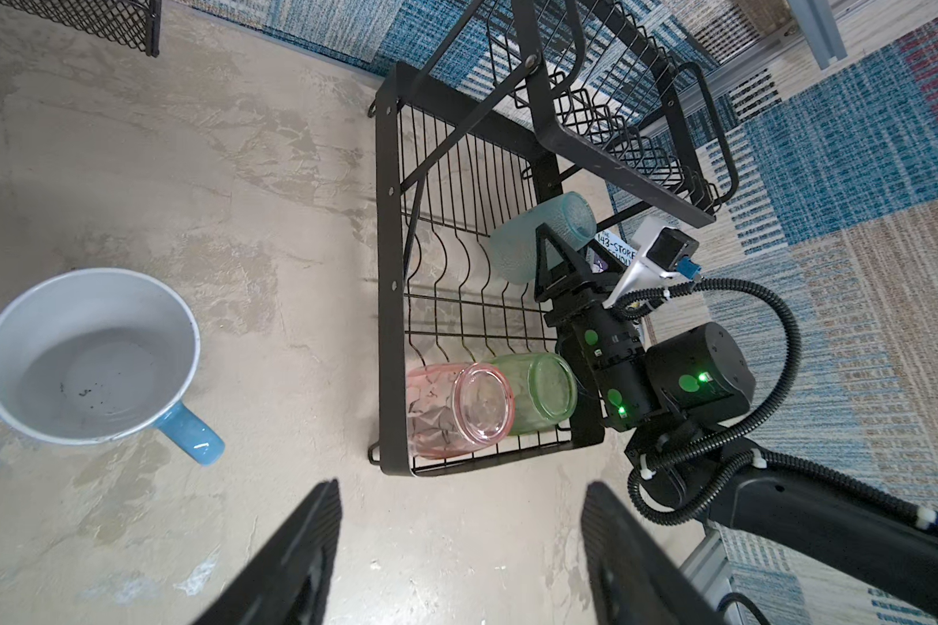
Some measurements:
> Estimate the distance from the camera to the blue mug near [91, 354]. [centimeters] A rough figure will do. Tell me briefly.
Estimated at 26 cm.
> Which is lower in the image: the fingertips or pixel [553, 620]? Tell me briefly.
Pixel [553, 620] is lower in the image.
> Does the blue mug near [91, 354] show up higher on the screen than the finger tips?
Yes.
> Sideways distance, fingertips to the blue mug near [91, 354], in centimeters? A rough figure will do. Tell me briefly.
Roughly 25 cm to the left.
